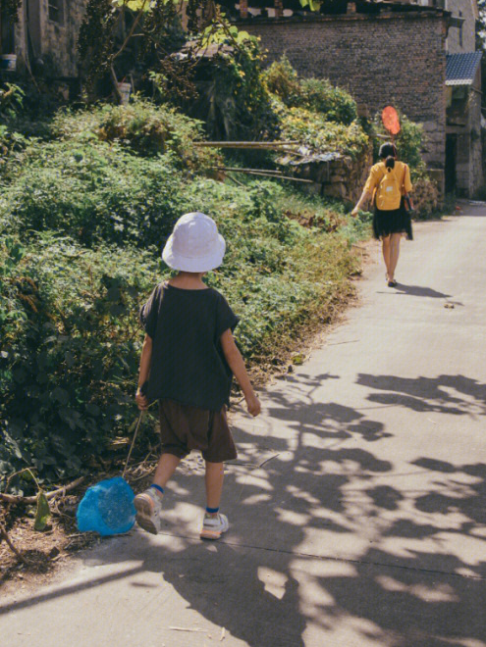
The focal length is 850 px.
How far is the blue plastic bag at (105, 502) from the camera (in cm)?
412.5
